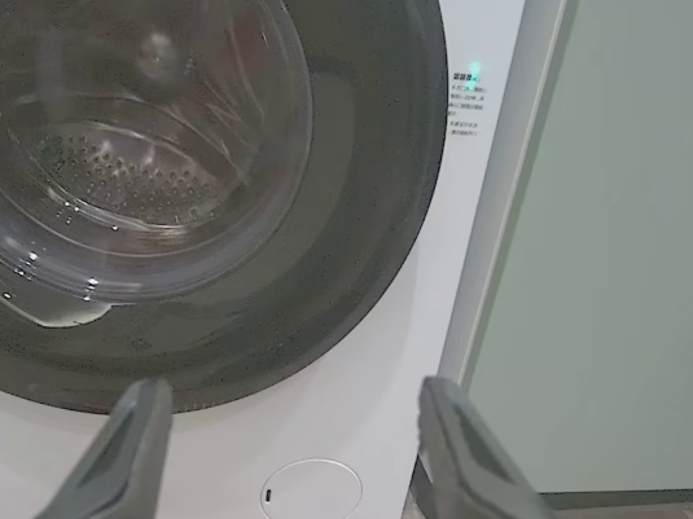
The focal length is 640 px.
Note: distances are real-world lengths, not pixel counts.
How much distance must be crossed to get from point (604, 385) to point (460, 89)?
373 millimetres

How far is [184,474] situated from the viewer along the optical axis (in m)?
0.649

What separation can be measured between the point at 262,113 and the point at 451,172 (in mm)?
162

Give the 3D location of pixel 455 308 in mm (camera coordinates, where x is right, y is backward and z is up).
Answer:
(109, -650, -50)

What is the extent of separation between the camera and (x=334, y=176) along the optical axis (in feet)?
1.639

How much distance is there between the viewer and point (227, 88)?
50.4cm

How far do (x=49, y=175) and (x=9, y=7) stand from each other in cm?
12.7

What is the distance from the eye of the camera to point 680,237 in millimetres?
626

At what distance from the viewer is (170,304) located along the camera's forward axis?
0.531 metres

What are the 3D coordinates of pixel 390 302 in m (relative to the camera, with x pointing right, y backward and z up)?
(0.040, -0.590, -0.040)

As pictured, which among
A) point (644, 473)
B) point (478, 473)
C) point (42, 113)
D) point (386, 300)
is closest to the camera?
point (478, 473)

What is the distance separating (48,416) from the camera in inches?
23.19

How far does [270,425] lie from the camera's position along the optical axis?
636 mm

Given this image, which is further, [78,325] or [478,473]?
[78,325]

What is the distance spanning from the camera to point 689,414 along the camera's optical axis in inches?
29.16

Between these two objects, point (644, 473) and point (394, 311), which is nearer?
point (394, 311)

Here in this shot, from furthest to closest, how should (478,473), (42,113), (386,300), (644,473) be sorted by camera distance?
(644,473), (386,300), (42,113), (478,473)

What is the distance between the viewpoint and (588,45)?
1.735 ft

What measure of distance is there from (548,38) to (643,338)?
0.333m

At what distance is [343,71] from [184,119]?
0.443ft

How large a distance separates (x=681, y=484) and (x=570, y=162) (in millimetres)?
490

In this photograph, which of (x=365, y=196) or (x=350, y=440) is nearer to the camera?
(x=365, y=196)

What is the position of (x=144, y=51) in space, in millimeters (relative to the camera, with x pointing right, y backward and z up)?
(-152, -488, 156)
